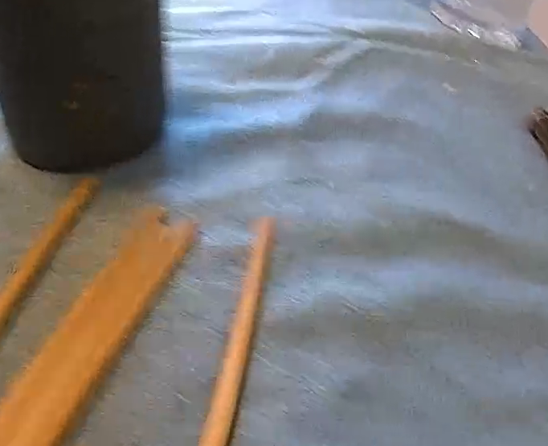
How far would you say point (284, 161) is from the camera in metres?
0.207

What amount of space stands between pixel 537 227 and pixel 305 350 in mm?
132

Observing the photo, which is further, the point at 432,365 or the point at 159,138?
the point at 159,138

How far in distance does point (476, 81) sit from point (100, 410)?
0.285 metres

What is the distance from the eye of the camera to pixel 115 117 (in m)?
0.184

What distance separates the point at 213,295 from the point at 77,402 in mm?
55

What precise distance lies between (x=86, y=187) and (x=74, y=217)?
0.016 meters

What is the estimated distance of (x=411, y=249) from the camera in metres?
0.181

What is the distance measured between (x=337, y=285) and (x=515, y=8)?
0.319 meters

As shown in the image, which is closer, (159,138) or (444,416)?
(444,416)

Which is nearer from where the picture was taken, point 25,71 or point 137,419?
point 137,419

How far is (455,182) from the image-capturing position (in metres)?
0.214

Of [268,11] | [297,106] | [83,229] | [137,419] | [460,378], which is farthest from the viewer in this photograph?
[268,11]

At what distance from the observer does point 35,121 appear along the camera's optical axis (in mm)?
174

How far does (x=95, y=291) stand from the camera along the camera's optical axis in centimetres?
15.0

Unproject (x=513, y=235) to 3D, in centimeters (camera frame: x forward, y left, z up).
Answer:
(19.6, -10.3, 0.0)

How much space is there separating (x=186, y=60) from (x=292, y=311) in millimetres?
170

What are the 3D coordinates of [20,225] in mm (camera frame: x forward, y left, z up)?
(171, 95, 2)

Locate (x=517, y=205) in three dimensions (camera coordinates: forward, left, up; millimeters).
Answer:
(211, -113, 14)

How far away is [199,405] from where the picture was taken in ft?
0.425

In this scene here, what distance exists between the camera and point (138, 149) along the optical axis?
7.93 inches

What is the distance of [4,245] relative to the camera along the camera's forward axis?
164mm

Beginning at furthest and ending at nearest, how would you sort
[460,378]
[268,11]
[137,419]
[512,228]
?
[268,11] > [512,228] > [460,378] > [137,419]
